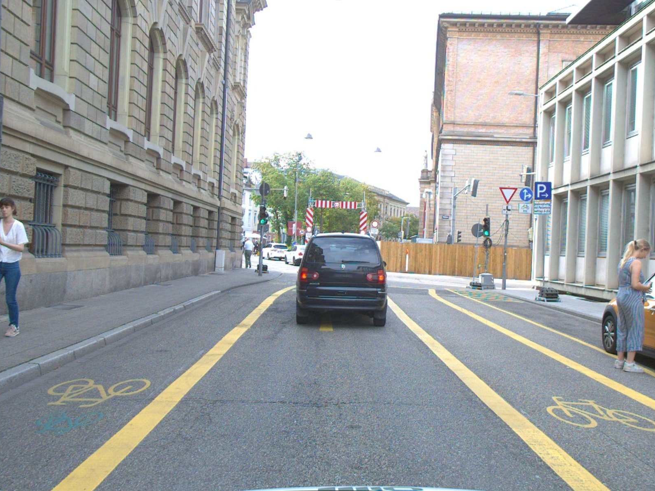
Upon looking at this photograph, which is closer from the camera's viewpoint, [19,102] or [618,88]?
[19,102]

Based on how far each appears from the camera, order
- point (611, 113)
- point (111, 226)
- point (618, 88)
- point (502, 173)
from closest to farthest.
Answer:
point (111, 226) < point (618, 88) < point (611, 113) < point (502, 173)

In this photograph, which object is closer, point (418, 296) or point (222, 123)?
point (418, 296)

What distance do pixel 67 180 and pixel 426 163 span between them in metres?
68.6

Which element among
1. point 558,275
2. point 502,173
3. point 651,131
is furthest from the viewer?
point 502,173

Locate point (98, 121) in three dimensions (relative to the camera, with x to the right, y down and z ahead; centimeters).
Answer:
(-530, -273, 1533)

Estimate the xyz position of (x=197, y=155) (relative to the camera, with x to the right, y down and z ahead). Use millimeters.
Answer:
(-5419, -3583, 27675)

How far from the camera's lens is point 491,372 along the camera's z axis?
8333mm

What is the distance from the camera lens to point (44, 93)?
12.5 m

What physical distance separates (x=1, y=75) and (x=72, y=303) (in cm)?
471

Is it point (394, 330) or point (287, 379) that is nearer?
point (287, 379)

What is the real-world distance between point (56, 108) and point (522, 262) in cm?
3558

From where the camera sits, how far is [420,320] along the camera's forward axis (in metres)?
14.2

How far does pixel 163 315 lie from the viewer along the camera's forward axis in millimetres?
13210

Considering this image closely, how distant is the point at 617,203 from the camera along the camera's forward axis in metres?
21.6

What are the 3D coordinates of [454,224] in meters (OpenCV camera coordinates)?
(9.08, -1.42, 47.20)

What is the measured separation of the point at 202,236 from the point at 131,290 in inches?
417

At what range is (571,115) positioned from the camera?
26902mm

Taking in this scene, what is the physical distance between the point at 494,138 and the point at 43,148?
4080 centimetres

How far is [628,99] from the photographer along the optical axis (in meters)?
21.5

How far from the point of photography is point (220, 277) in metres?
26.6

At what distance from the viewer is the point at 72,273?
13805 millimetres

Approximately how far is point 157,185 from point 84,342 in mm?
11752
